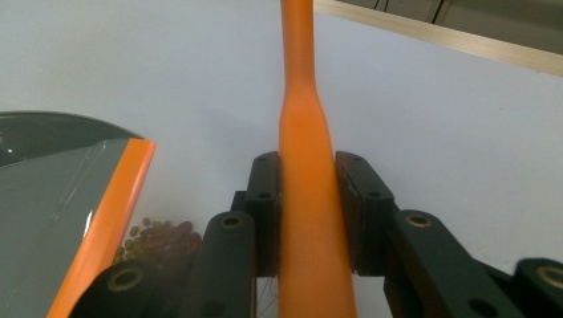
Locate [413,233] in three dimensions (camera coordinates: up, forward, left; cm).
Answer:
(-1.7, 6.5, -3.0)

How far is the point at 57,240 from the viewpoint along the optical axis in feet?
0.504

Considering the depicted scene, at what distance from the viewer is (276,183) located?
0.293 ft

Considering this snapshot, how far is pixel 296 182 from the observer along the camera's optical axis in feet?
0.312

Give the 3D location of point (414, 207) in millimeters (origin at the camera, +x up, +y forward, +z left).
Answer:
(-30, 176, -82)

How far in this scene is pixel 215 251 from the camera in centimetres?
6.2

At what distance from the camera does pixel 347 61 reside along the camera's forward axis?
28.2 cm

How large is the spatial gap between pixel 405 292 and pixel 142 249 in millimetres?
134

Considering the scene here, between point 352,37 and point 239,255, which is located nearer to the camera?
point 239,255

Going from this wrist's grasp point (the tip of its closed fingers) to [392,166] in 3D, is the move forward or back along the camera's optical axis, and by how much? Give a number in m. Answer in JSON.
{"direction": "forward", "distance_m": 0.085}

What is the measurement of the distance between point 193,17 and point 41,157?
23.1 centimetres

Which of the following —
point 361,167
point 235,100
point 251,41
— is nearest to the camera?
point 361,167

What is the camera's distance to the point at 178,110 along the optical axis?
23.0 centimetres

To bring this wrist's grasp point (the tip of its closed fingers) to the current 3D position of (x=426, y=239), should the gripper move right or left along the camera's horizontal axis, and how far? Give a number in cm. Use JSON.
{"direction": "right", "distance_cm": 2.3}

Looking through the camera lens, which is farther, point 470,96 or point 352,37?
point 352,37

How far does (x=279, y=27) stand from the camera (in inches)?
12.88

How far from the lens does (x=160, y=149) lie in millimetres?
203

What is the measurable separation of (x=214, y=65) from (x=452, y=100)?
21.6 centimetres

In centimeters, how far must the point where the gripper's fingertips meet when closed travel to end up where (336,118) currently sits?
12.7

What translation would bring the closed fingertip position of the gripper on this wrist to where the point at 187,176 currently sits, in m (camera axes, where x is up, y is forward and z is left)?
(-0.003, 0.075, 0.069)

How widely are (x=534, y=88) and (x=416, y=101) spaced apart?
119mm

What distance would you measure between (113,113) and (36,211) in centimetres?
9.1

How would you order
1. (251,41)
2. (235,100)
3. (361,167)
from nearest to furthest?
1. (361,167)
2. (235,100)
3. (251,41)

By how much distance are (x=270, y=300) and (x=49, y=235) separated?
12.7 centimetres

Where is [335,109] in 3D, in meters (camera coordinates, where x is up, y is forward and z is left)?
(0.041, 0.235, -0.045)

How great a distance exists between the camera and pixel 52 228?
15.8 centimetres

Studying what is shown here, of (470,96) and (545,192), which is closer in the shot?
(545,192)
